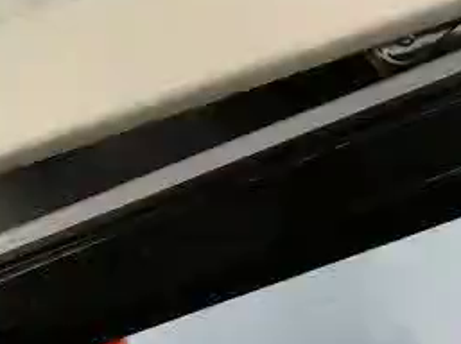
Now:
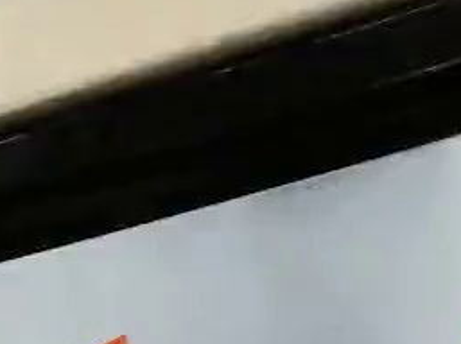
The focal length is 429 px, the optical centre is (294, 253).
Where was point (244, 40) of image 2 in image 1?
[188, 99]
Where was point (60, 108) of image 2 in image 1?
out of view
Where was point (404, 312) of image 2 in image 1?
[402, 286]
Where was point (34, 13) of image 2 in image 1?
out of view
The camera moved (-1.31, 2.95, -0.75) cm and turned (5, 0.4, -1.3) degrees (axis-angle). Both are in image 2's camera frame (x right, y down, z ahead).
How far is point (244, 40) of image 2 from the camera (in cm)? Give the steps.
In image 1: (188, 99)
Lens distortion: small
With the camera's turn undone = (188, 99) rotated by (-5, -0.4, 1.3) degrees = (191, 138)
Disparity in y = 138 - 40 = 98 px
Pixels from centre = 138 - 253 = -115 px
Depth = (focal length * move down - pixels from centre * move ahead) / disparity = (429 * 2.95 - (-115) * (-0.75)) / 98 = (1265.55 - 86.25) / 98 = 1179.3 / 98 = 12.0 cm
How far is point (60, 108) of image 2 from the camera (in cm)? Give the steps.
In image 1: out of view, so can't triangulate
Depth by eye: about 12.8 cm
